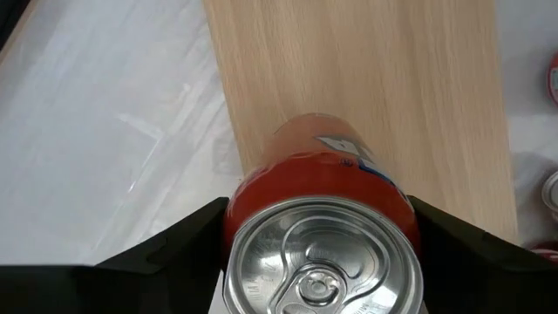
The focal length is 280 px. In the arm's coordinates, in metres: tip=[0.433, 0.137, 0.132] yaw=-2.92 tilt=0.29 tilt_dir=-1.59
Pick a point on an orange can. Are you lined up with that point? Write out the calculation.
Orange can: pixel (323, 217)
Spot straight below the gripper: (307, 209)
Offset right in the image ≈ -0.001 m
Offset up in the image ≈ 0.006 m (measured parallel to the ground, though from here the point appears below the landing spot)
Image right, in the arm's axes = (cos(yaw), sin(yaw)) = (cos(-2.92), sin(-2.92)) = (-0.976, -0.220)
Image up, in the arm's axes = (-sin(yaw), cos(yaw)) = (0.220, -0.976)
Move = offset right · image right + offset up · image up = -0.001 · (-0.976, -0.220) + 0.006 · (0.220, -0.976) = (0.002, -0.006) m
New position = tip + move = (0.433, 0.137) + (0.002, -0.006) = (0.435, 0.131) m
Distance to move = √(0.002² + (-0.006)²) = 0.006 m
Lined up (within 0.02 m)? 0.006 < 0.02, so yes
